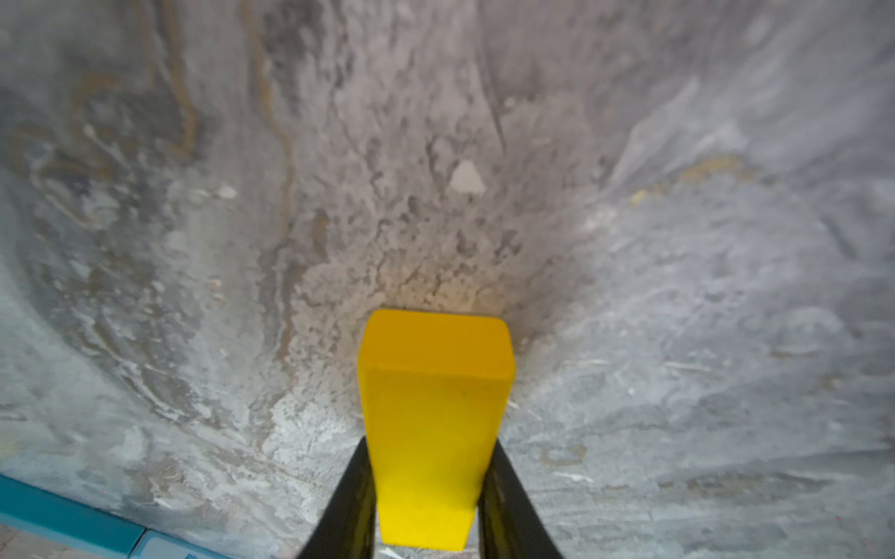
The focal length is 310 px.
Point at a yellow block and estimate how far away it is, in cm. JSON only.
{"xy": [436, 365], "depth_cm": 6.1}
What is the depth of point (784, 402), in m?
0.071
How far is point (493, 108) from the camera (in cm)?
4.7
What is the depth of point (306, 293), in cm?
7.3
